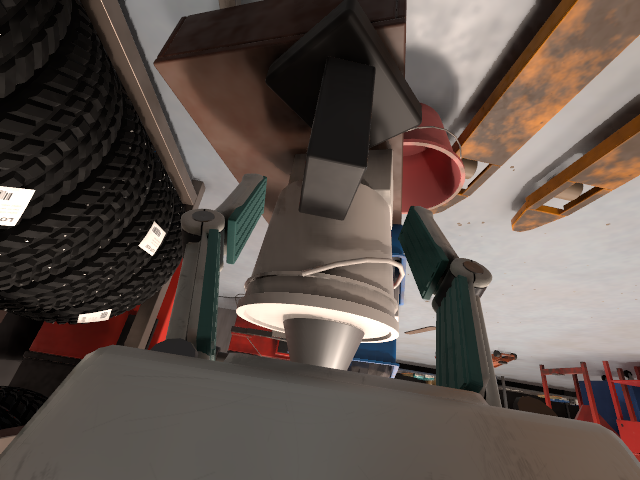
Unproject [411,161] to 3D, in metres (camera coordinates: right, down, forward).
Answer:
(0.305, -0.262, 1.000)

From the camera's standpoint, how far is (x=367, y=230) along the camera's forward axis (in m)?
0.367

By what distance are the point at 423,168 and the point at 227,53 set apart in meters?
0.765

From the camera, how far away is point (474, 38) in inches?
26.41

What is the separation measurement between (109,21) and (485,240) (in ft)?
5.059

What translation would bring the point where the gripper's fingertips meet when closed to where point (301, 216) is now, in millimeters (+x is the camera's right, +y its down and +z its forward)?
(-32, -17, 196)

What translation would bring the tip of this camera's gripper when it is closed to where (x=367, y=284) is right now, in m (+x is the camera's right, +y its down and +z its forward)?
(0.043, 0.060, 0.155)

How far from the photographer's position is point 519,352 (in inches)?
143.55

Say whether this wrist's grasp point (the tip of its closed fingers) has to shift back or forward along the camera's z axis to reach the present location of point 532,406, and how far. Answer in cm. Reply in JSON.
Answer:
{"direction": "back", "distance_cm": 11.1}

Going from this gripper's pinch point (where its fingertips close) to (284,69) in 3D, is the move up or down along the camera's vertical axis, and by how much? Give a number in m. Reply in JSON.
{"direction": "up", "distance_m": 0.167}

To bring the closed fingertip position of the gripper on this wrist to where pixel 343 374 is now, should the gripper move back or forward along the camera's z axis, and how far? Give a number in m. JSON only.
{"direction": "back", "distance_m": 0.112}

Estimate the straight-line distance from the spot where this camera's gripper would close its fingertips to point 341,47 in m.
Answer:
0.207

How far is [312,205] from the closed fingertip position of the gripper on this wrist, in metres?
0.130

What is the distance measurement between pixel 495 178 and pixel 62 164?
3.926 feet

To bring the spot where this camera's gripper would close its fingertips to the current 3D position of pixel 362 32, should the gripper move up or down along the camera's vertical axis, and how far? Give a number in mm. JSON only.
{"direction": "up", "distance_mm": 177}

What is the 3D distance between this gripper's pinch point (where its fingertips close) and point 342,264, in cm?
15.1

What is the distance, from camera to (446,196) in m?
0.873

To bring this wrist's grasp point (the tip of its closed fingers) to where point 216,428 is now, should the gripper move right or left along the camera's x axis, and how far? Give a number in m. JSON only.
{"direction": "left", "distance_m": 0.023}

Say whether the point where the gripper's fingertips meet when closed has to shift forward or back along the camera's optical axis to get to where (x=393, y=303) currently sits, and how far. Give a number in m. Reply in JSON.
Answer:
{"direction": "forward", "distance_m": 0.193}

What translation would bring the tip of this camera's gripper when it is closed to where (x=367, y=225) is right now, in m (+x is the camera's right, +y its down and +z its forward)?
(0.050, -0.006, 0.199)
